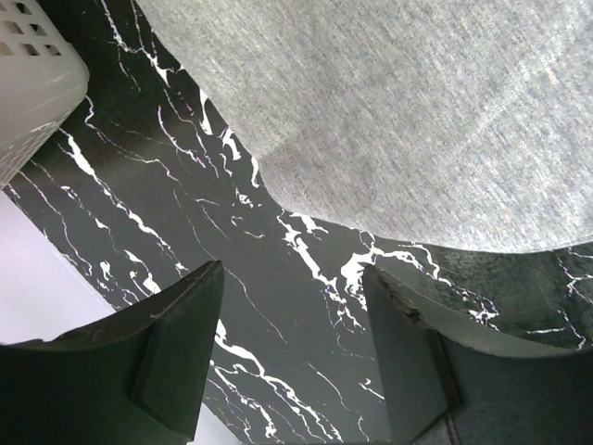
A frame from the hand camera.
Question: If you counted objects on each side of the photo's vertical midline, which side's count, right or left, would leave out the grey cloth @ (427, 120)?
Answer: Left

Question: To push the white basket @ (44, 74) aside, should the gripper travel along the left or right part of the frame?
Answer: Left

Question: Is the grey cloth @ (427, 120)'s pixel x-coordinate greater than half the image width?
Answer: Yes

